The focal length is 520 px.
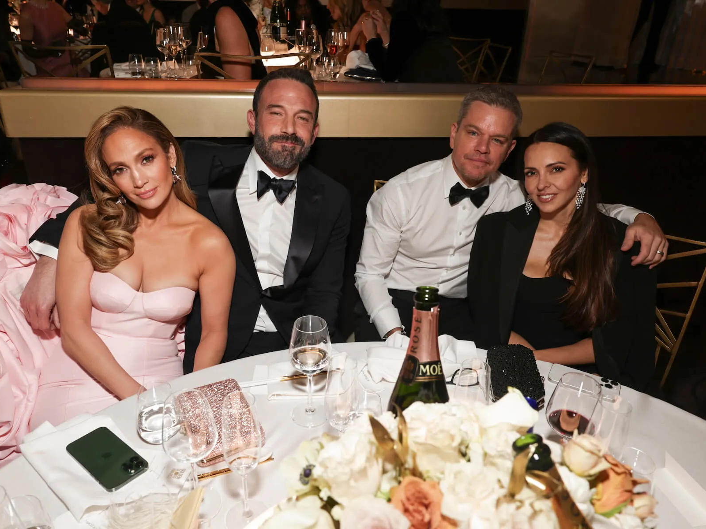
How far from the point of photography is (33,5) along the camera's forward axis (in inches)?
239

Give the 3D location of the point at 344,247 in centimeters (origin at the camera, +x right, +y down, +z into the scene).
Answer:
(-4, -8, 241)

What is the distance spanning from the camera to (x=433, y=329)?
1.05 m

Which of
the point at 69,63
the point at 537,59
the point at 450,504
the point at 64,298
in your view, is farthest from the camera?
the point at 537,59

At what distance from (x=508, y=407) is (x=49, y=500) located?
94 cm

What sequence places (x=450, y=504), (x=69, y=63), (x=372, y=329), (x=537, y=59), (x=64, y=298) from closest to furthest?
(x=450, y=504), (x=64, y=298), (x=372, y=329), (x=69, y=63), (x=537, y=59)

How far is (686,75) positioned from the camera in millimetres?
6141

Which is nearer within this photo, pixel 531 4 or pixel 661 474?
pixel 661 474

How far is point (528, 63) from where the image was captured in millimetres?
7593

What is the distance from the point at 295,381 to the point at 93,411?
33.0 inches

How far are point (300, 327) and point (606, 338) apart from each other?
136cm

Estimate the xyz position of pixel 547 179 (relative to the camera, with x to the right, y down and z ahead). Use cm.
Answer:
(75, -33, 205)

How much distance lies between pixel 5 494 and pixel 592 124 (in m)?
3.11

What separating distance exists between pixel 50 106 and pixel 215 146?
0.88 metres

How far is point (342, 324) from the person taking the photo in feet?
10.7

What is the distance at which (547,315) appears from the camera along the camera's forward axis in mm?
2220

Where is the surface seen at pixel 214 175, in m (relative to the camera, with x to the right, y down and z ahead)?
(-0.59, -0.38, 2.23)

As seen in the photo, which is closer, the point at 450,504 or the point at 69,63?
the point at 450,504

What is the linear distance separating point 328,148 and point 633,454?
7.18 feet

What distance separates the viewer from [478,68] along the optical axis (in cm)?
594

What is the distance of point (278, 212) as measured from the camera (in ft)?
7.58

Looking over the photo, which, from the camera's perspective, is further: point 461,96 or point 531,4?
point 531,4

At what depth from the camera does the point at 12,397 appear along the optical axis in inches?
67.8
